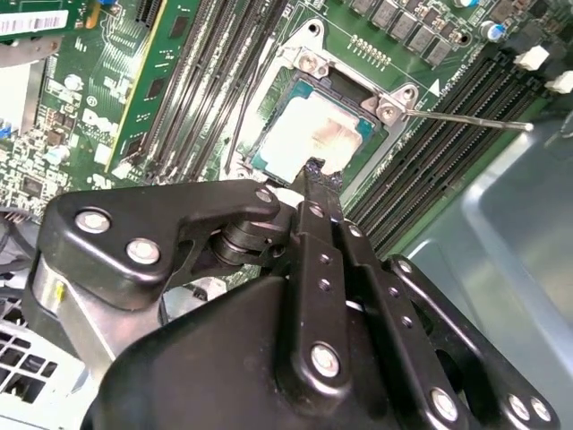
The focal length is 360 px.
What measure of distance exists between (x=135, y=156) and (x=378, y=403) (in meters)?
0.169

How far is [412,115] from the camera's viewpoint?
0.553 feet

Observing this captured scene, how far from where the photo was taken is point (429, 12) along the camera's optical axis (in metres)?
0.155

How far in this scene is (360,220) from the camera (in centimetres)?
21.6

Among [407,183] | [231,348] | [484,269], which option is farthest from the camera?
[407,183]

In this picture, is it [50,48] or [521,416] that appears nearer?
[521,416]

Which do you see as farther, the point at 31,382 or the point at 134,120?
the point at 31,382

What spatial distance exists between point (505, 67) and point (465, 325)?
127mm

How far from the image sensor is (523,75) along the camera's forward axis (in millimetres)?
164

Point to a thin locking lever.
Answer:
(466,117)

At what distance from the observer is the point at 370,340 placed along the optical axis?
84 mm

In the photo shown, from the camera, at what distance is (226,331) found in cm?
6.6

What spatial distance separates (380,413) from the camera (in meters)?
0.067

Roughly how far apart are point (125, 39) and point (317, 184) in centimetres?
11.6

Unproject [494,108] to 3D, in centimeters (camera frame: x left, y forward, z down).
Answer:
(-10.4, 17.5, -5.2)

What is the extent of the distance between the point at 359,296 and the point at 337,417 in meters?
0.041

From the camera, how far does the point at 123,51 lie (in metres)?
0.171

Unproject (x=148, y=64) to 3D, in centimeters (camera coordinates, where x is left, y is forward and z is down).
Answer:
(5.6, 14.6, -6.2)
